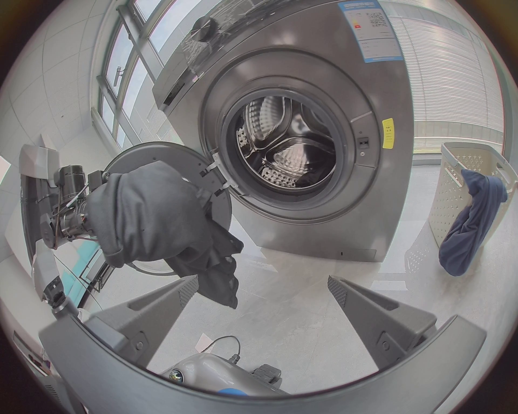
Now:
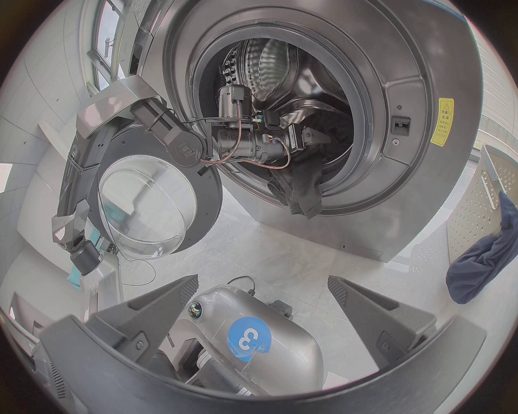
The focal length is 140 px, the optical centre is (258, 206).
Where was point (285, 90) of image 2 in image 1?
[281, 132]
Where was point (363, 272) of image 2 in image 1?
[363, 275]
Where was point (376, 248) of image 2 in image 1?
[370, 247]
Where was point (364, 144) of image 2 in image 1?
[343, 159]
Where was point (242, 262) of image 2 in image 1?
[247, 285]
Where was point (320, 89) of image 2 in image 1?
[308, 129]
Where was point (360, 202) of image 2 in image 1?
[348, 205]
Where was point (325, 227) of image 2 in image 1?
[323, 236]
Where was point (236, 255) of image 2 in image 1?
[239, 280]
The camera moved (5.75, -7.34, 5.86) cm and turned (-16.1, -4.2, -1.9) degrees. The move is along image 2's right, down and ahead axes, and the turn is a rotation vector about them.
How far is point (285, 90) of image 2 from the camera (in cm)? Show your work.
In image 1: (281, 132)
Lens distortion: too large to triangulate
Depth ≈ 35.7 cm
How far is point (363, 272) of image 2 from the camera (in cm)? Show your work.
In image 1: (363, 275)
Lens distortion: too large to triangulate
Depth ≈ 37.6 cm
